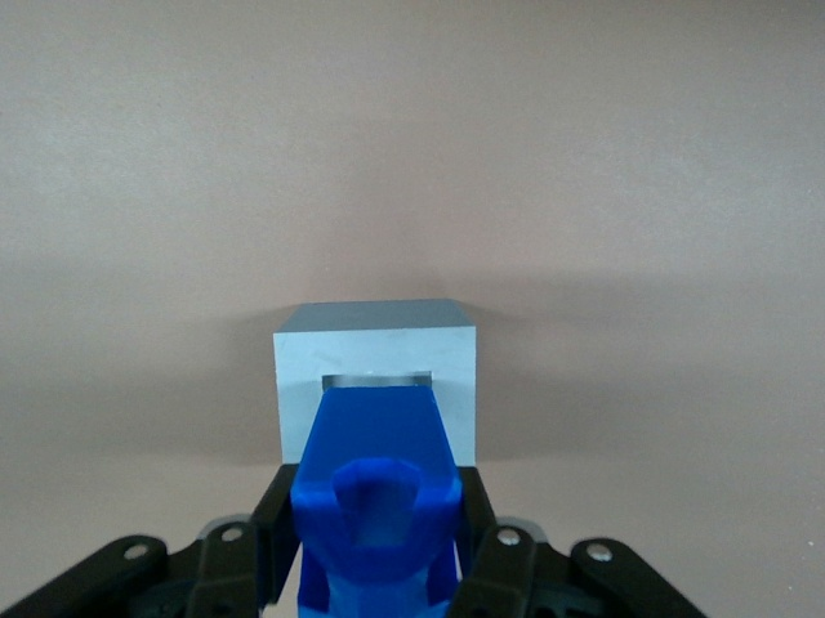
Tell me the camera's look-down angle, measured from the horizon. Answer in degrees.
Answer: 79
